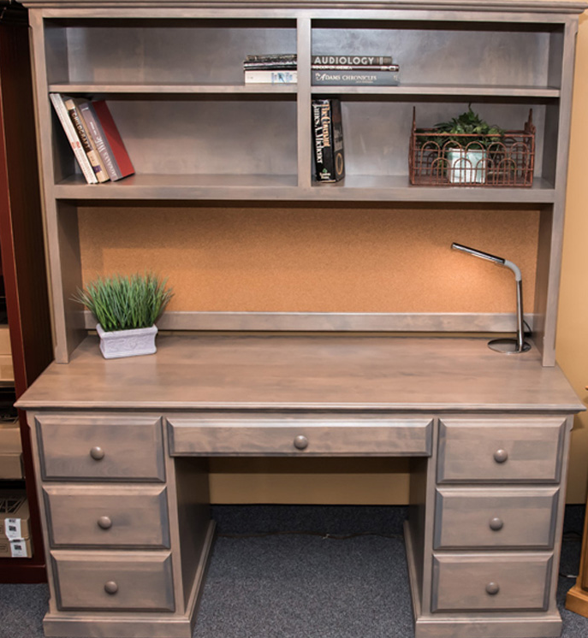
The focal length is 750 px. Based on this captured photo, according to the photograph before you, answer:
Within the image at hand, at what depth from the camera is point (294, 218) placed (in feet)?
8.34

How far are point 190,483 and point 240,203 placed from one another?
3.09 feet

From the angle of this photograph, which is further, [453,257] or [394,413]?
[453,257]

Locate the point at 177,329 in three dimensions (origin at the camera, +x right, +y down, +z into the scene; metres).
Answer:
(-0.41, 0.04, 2.63)

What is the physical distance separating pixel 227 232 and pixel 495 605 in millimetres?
1462

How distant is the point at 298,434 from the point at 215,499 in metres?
0.91

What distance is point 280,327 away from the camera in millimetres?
2608

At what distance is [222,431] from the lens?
2106 millimetres

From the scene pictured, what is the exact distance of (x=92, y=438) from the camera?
212 cm

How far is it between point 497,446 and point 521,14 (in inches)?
48.4

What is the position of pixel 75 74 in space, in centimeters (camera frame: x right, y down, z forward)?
(-70, -78, 240)

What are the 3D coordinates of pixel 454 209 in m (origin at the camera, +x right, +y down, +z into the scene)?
(0.54, -0.37, 2.52)

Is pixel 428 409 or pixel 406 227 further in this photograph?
pixel 406 227

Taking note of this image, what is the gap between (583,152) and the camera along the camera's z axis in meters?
2.45

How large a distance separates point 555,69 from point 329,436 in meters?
1.29

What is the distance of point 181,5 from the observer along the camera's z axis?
212 centimetres

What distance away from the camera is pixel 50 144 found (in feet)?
7.27

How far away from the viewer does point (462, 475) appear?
6.98ft

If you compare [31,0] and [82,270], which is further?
[82,270]

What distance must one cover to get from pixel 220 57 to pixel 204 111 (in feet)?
0.58

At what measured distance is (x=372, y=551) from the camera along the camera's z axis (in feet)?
8.84
